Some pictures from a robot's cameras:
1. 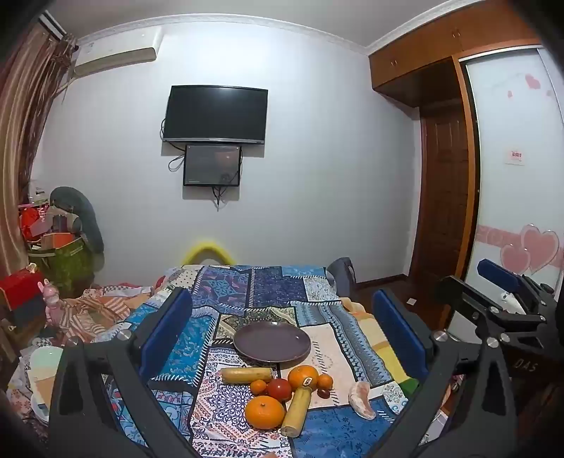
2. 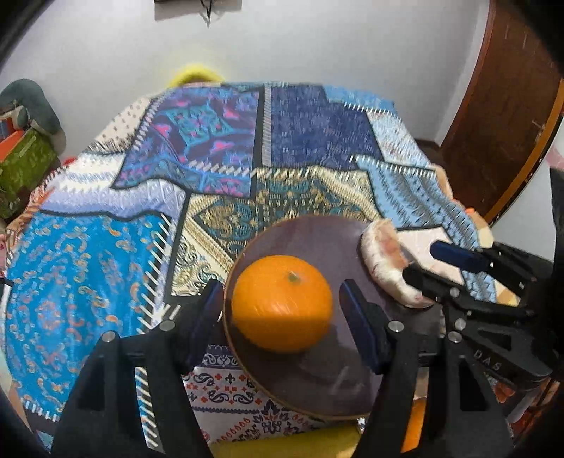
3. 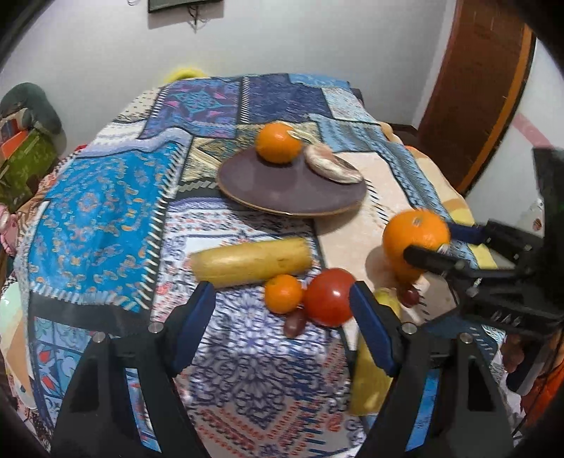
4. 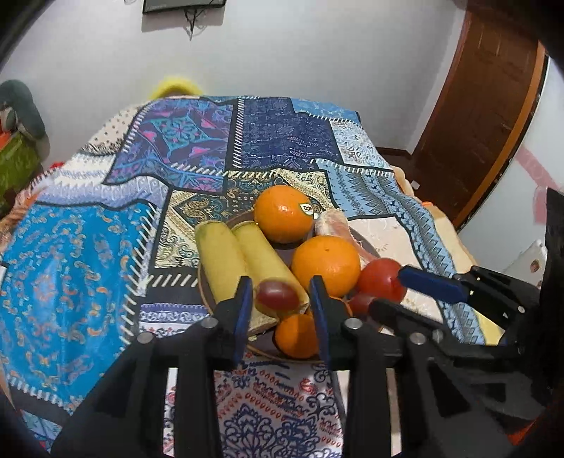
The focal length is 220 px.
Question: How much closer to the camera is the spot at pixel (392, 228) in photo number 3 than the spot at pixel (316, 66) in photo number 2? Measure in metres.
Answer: 0.80

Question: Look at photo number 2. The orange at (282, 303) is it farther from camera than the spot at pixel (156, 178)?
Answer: No.

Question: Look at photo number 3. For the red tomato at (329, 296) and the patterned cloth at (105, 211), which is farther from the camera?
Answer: patterned cloth

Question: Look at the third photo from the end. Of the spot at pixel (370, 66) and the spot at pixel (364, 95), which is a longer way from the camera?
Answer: spot at pixel (370, 66)

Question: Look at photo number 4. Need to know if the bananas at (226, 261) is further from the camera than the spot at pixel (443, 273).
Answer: No.

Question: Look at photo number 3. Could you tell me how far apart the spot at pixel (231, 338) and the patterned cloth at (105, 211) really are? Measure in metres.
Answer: 0.21

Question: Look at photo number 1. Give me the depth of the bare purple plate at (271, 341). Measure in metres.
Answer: 0.52

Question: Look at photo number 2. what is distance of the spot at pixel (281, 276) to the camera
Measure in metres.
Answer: 0.11

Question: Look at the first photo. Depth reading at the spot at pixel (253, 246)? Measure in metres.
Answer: 1.67

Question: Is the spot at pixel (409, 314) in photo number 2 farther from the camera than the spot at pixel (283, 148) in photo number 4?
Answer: No.

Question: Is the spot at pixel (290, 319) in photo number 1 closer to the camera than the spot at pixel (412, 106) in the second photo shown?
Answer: Yes.

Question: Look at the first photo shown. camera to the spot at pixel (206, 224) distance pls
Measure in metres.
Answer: 1.53

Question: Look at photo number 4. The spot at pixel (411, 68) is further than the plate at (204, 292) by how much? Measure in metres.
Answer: 1.00

